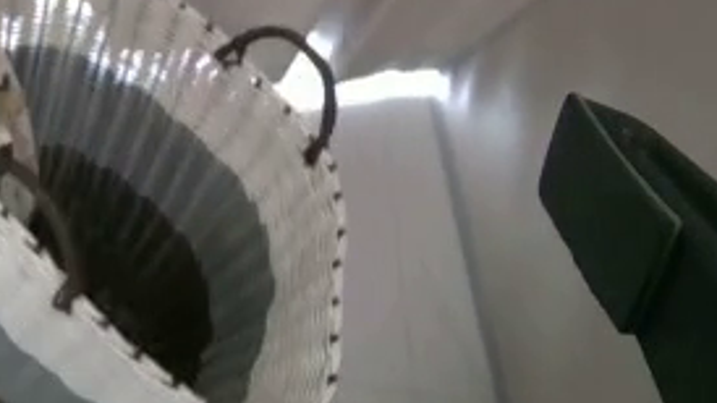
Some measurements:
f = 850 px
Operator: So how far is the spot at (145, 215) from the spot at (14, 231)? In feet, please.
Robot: 1.4 feet
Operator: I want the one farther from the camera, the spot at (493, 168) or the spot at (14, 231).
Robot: the spot at (493, 168)
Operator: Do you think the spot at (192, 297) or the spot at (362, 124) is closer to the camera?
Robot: the spot at (192, 297)
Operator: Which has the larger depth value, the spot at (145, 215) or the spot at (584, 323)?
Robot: the spot at (584, 323)
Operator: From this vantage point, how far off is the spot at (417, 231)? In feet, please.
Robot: 4.8 feet
